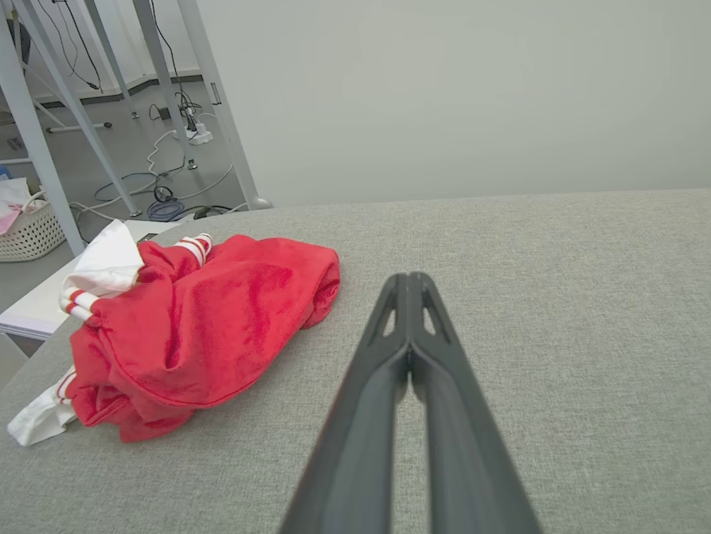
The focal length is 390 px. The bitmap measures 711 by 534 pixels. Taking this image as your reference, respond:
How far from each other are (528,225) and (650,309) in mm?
139

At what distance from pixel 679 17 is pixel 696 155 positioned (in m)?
0.231

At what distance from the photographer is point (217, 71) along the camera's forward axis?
62.6 centimetres

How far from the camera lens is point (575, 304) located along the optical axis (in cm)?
27.9

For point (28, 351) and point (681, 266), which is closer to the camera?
point (681, 266)

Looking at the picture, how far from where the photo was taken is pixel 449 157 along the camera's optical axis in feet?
2.151

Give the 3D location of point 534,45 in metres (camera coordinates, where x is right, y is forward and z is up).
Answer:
(0.258, 0.527, 0.320)

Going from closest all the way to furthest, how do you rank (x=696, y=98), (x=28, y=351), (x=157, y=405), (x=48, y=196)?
(x=157, y=405) < (x=696, y=98) < (x=28, y=351) < (x=48, y=196)

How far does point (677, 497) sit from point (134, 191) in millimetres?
1641

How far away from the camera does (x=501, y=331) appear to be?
0.271m

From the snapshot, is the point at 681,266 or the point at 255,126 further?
the point at 255,126

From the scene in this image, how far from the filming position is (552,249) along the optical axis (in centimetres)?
33.5

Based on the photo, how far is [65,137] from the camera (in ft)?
7.337

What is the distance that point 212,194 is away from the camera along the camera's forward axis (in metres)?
1.426

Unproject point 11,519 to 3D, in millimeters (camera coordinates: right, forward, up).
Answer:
(-201, 234, -148)

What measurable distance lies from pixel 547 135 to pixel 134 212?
125.6 cm

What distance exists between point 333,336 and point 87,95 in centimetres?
286.1

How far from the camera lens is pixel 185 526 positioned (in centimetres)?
21.4

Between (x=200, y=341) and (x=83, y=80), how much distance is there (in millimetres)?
2817

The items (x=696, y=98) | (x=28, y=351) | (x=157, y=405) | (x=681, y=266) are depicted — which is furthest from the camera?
(x=28, y=351)

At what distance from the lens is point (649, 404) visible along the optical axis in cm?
21.3

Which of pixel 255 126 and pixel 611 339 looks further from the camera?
pixel 255 126

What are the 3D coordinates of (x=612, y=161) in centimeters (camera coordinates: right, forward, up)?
(43.8, 61.5, 18.0)
